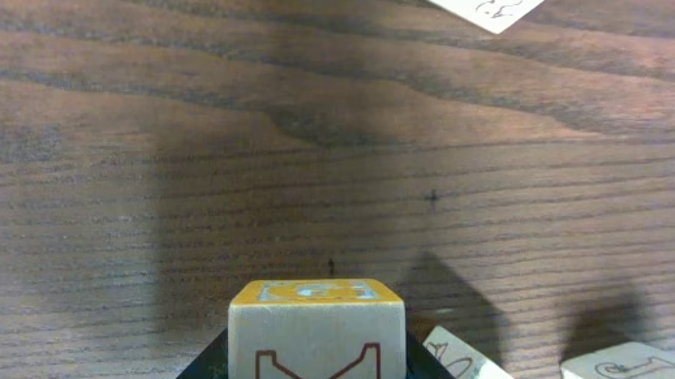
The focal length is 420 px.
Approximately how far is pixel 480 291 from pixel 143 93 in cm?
11.8

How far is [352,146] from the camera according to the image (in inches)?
5.11

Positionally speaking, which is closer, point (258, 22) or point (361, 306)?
point (361, 306)

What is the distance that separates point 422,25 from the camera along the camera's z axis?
13.6 centimetres

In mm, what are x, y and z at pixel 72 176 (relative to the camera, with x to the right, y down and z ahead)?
(-74, -4, 114)

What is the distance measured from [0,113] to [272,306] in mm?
101

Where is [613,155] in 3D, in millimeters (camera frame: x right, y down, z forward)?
(92, -11, 146)

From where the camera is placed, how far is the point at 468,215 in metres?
0.136

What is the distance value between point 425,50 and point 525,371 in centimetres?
10.7

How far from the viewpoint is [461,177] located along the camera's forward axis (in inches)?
5.35

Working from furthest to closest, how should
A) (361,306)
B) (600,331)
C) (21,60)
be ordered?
(600,331) > (21,60) > (361,306)

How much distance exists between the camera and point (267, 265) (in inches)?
4.85

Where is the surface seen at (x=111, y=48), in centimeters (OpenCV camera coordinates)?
(-6.5, -4.0, 11.8)

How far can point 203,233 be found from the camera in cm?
12.0

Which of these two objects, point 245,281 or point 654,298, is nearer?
point 245,281

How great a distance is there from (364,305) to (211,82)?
3.27 inches

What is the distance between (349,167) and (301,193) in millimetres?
17

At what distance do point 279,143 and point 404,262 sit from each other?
5.2 centimetres

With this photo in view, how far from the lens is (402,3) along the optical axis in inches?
5.31

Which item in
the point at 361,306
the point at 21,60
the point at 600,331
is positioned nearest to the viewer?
the point at 361,306

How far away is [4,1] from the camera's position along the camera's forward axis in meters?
0.113

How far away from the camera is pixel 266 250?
123 millimetres

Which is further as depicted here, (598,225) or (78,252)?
(598,225)
